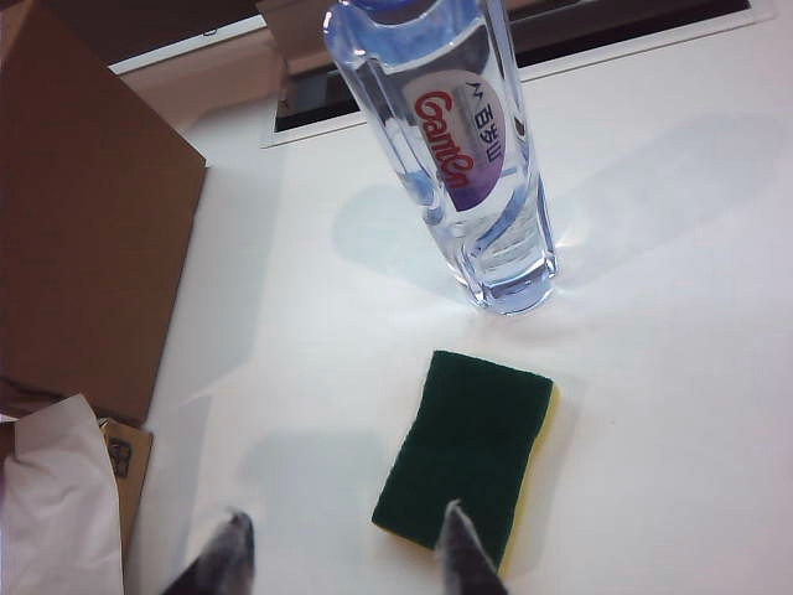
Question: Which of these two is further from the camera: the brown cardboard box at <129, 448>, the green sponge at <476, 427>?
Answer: Ranking the brown cardboard box at <129, 448> and the green sponge at <476, 427> by depth, the farther comes out as the brown cardboard box.

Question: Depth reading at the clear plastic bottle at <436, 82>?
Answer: The z-distance from the camera to the clear plastic bottle at <436, 82> is 18.7 centimeters.

